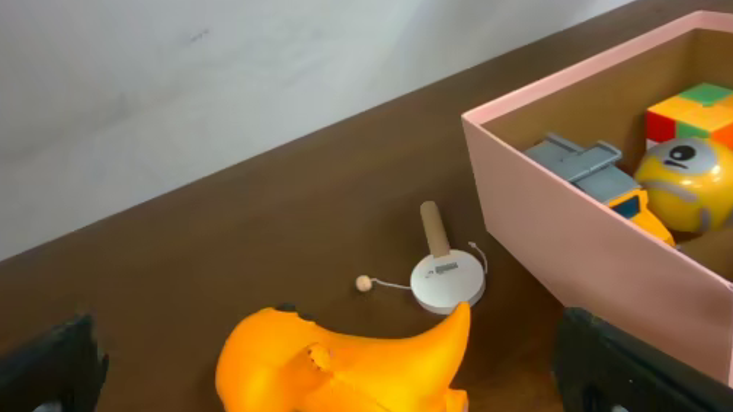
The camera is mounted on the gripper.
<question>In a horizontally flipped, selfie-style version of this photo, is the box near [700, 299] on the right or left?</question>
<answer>left</answer>
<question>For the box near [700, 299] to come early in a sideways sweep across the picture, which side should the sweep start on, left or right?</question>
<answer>right</answer>
